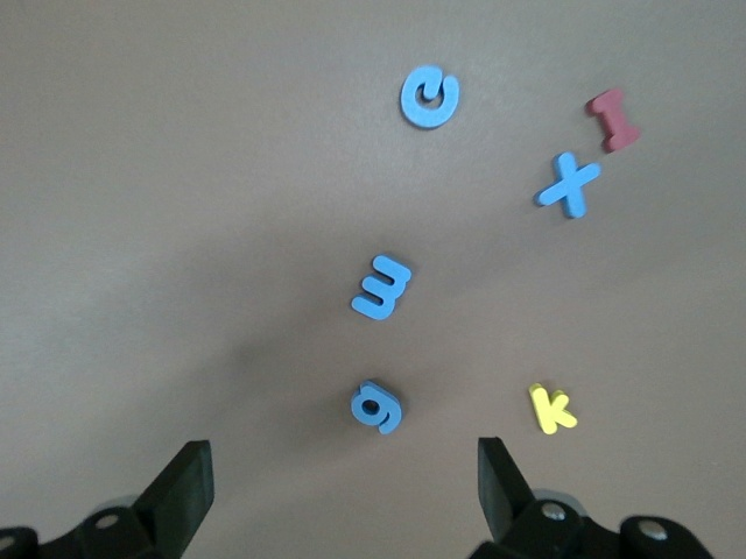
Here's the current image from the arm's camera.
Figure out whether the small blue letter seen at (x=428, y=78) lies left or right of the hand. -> right
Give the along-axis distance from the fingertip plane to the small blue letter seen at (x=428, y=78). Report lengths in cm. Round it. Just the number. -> 10
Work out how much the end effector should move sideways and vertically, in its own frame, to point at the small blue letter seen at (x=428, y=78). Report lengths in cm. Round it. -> right: 4 / up: 16
